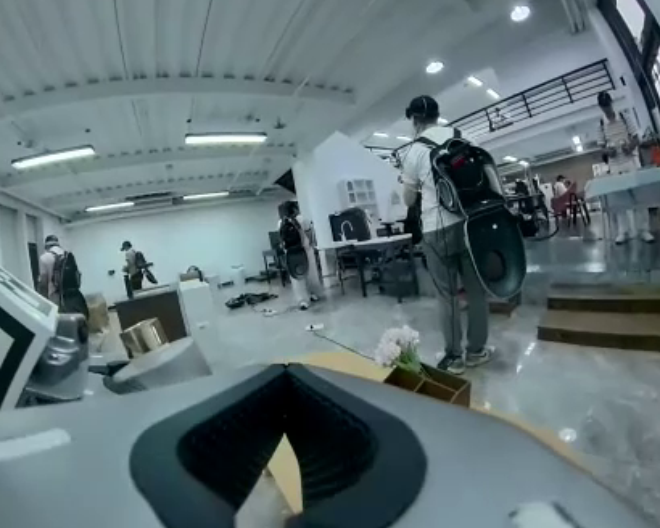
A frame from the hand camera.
<question>Range to the surface at (x=274, y=118) in feet?</question>
<answer>10.3 feet</answer>
<question>Please tell me the depth of the surface at (x=391, y=316) as seen from the camera. Use feet.</question>
<answer>8.3 feet</answer>
<question>How distant is the surface at (x=153, y=197) from the surface at (x=171, y=276) in feet?</question>
<answer>5.3 feet</answer>
<question>Which is more close to camera, the surface at (x=189, y=247) or the surface at (x=319, y=58)?</question>
<answer>The surface at (x=319, y=58)</answer>
<question>How far does the surface at (x=171, y=276) lie from the point of view of this shot in feet?</question>
<answer>13.4 feet</answer>
<question>Give me the depth of the surface at (x=258, y=300). Use feet.</question>
<answer>13.2 feet</answer>
<question>How distant is the surface at (x=274, y=118) from the surface at (x=189, y=247) in feet?</question>
<answer>9.6 feet</answer>
